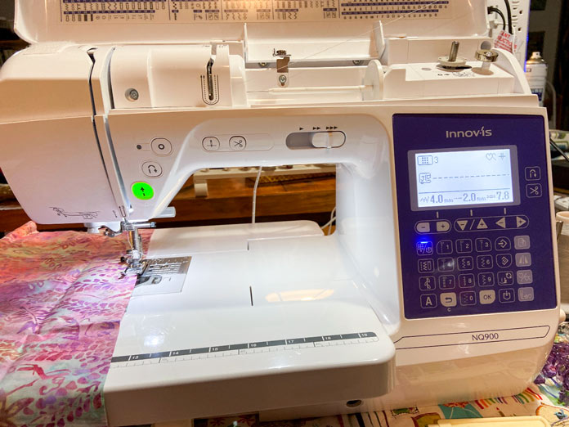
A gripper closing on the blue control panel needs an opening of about twelve centimetres.
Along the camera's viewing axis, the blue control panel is forty-seven centimetres out.
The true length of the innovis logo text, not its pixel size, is four centimetres.
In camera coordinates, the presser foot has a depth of fifty-five centimetres.
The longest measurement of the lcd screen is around nine centimetres.
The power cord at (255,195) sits seventy-one centimetres from the camera.
